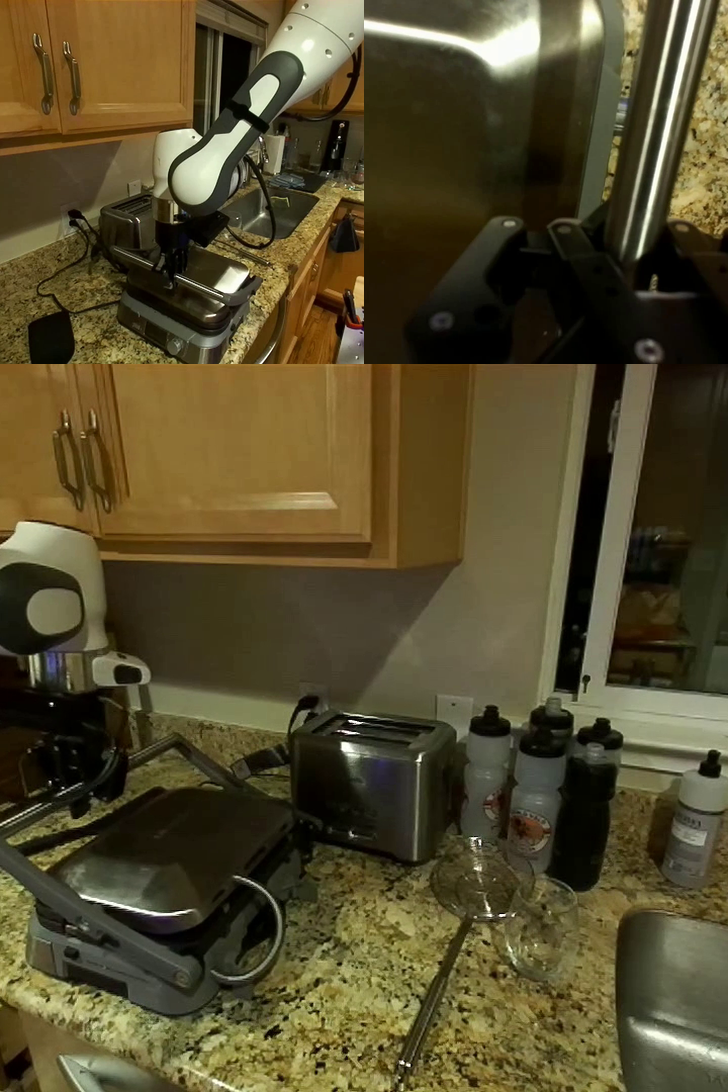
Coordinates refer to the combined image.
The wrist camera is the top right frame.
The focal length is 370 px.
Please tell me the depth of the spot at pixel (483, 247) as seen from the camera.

About 11.4 cm.

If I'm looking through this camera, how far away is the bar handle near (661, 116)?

10.9 cm, roughly.

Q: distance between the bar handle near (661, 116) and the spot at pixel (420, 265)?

About 13.3 cm.

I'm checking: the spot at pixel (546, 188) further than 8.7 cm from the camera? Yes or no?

yes

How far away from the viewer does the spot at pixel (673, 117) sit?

Estimated at 10.9 cm.

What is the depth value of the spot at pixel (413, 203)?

Somewhere near 16.9 cm.

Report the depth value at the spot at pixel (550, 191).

Roughly 18.6 cm.

